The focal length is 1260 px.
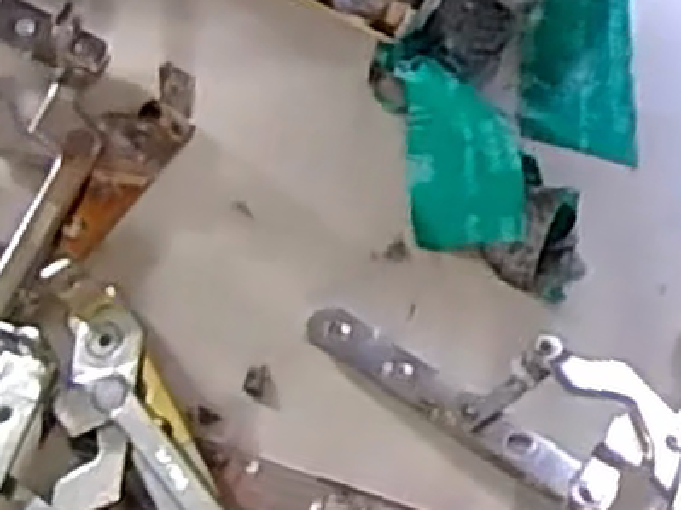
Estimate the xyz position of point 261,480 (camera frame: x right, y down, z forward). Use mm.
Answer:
(-25, 71, 395)

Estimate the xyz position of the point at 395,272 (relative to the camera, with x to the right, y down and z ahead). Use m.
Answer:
(0.018, 0.006, 0.447)

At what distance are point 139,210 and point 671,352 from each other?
18.7 centimetres

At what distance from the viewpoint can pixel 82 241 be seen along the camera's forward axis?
1.378ft

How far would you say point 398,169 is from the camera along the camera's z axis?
1.523ft

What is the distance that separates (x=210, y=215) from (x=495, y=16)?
133 mm

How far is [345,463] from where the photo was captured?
1.382 feet

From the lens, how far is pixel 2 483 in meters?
0.383

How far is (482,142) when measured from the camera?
0.451 meters

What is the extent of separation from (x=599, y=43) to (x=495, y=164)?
7.6cm

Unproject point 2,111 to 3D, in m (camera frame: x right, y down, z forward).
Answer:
(-0.118, -0.050, 0.431)

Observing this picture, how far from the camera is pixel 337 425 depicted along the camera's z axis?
42.3 centimetres

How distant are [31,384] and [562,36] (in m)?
0.236

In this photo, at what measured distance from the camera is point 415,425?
1.393 ft

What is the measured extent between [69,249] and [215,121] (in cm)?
7.1

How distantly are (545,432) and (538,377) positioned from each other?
19 mm

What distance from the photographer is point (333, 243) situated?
0.447 metres

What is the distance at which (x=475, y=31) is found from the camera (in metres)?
0.480
